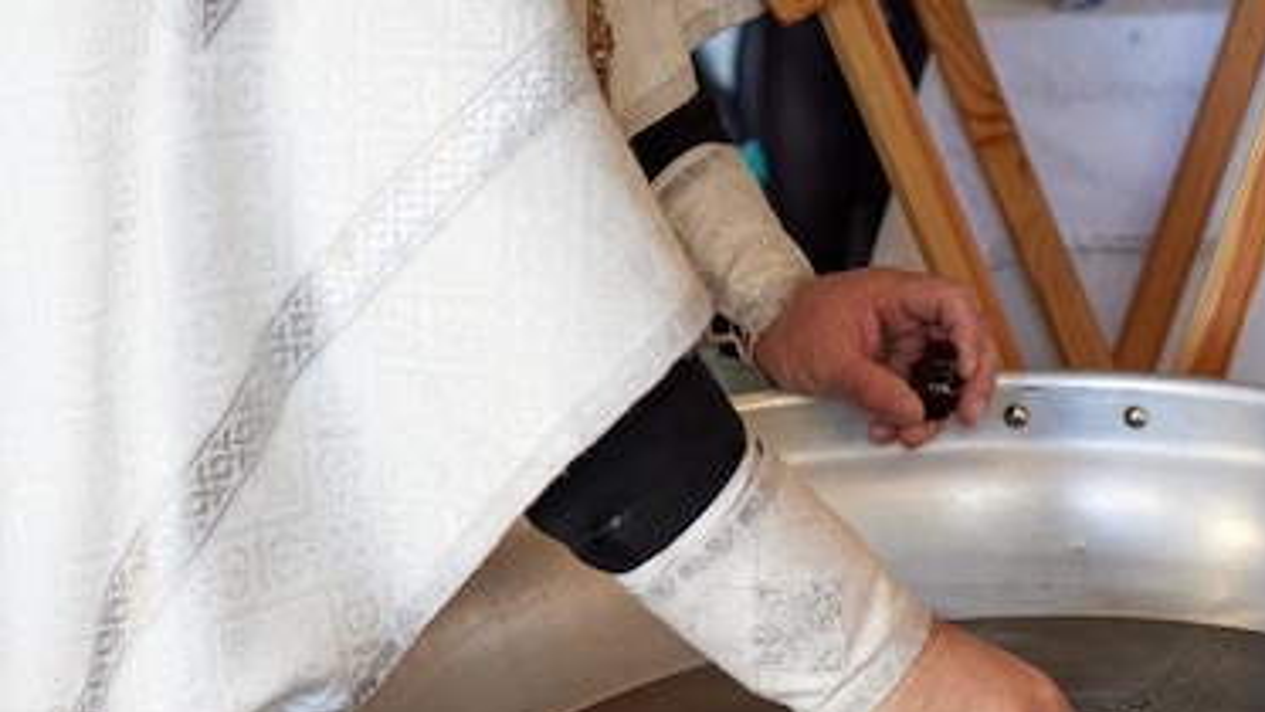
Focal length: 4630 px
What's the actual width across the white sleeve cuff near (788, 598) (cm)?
about 10.5 cm
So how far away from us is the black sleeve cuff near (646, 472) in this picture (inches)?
about 72.0 in
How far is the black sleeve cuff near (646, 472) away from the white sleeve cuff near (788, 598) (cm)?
about 7.7 cm
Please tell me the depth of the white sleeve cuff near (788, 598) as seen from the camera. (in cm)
about 185.2 cm
